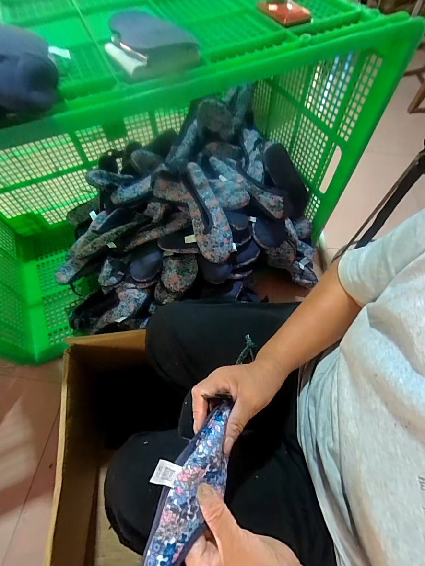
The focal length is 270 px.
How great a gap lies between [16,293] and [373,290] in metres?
1.013

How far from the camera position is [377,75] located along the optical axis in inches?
20.71

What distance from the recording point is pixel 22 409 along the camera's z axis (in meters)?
0.785

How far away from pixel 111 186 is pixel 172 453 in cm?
81.3

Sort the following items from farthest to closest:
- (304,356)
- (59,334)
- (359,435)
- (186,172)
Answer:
(59,334)
(186,172)
(304,356)
(359,435)

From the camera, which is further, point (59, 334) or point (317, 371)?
point (59, 334)

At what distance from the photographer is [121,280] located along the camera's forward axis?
74.3 centimetres

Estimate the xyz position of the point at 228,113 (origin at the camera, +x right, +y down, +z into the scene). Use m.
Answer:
(0.045, -0.479, 0.761)

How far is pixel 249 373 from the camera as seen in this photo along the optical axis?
34.3 centimetres

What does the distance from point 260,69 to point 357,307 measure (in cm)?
39.2

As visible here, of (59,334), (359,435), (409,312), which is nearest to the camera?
(409,312)

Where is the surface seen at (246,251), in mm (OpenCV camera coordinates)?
(97, -90, 763)

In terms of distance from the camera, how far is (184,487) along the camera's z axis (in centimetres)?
26.4

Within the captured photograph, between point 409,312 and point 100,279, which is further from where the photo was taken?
point 100,279

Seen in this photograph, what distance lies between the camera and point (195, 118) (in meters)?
0.881

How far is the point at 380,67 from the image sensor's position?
0.516 m

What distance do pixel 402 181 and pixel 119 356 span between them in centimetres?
82.1

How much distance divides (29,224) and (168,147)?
60.9 centimetres

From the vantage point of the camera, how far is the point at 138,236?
81.3cm

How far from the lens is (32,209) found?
100.6 cm

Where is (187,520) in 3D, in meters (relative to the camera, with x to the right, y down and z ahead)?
(-0.024, 0.229, 0.260)

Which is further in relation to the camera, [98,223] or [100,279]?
[98,223]

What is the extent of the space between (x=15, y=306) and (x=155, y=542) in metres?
0.853
